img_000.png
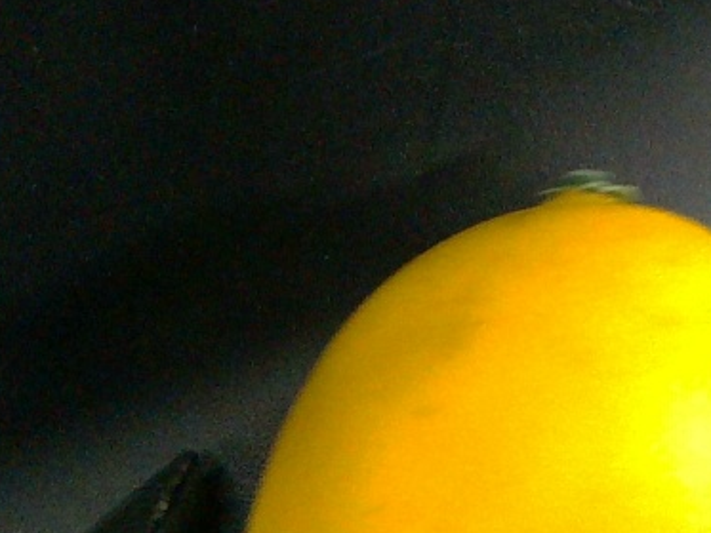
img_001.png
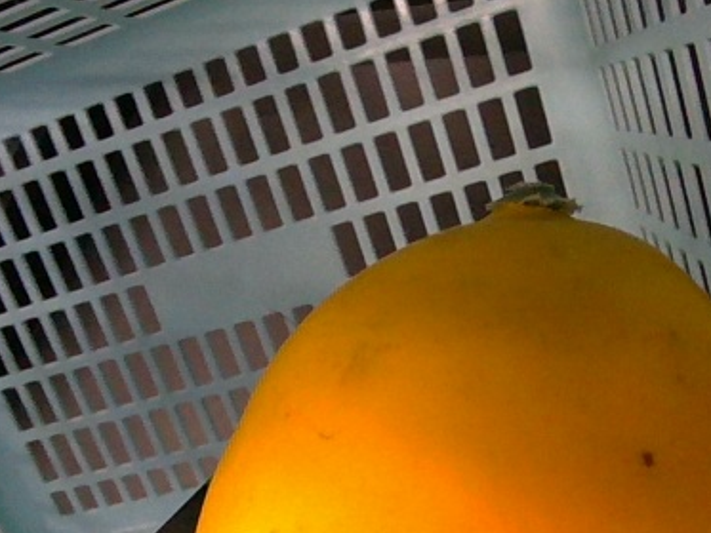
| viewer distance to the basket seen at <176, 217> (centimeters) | 32.4 |
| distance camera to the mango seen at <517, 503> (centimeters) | 6.1 |
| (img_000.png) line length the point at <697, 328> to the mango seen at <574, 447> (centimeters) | 1.6 |
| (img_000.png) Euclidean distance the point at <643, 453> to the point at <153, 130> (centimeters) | 8.2 |
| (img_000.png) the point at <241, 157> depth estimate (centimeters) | 11.1 |
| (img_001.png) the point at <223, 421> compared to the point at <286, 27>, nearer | point at <286, 27> |
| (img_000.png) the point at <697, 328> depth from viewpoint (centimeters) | 6.5 |
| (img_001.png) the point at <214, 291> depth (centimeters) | 32.7 |
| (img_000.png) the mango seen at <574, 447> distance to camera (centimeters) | 6.1 |
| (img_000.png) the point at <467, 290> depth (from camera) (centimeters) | 7.1 |
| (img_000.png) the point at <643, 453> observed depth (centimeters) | 6.1 |
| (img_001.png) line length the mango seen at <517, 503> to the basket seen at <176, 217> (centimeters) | 28.0 |
